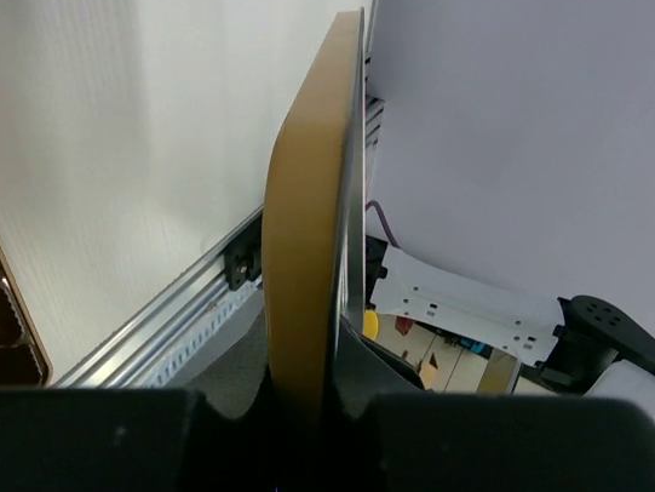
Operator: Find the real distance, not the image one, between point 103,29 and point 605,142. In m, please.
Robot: Straight line: 0.625 m.
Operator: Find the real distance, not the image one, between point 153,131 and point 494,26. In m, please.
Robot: Straight line: 0.490 m.
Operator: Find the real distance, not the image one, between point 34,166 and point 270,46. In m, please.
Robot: Straight line: 0.246 m.
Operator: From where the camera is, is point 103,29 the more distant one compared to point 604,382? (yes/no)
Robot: no
